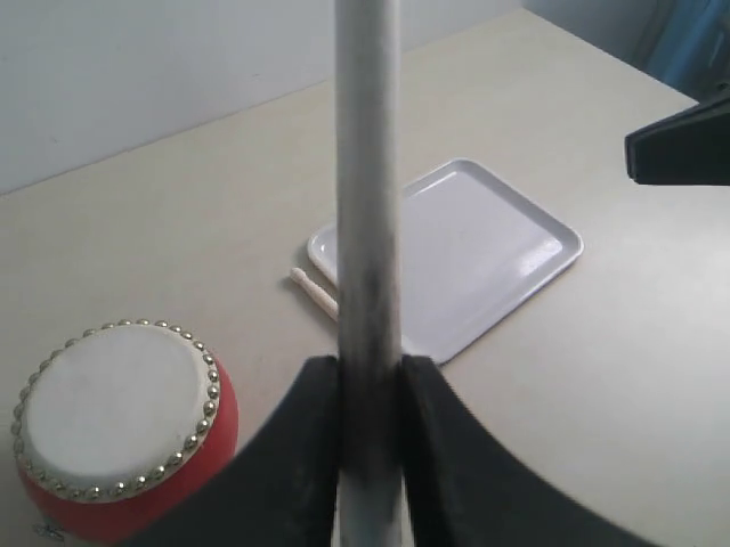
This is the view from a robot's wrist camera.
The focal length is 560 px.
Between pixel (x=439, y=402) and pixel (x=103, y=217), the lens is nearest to pixel (x=439, y=402).
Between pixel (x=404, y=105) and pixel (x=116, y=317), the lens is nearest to pixel (x=116, y=317).
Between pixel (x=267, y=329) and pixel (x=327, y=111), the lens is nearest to pixel (x=267, y=329).
